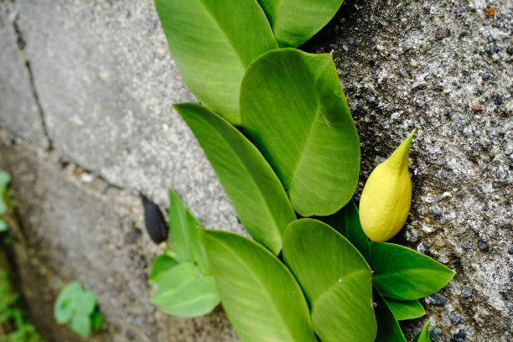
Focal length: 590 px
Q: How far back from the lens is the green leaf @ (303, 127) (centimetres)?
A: 25.9 centimetres
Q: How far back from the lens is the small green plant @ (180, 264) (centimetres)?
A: 36.7 centimetres
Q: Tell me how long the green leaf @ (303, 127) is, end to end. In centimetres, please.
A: 7.6 centimetres
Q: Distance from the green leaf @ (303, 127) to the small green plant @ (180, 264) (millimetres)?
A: 149 millimetres
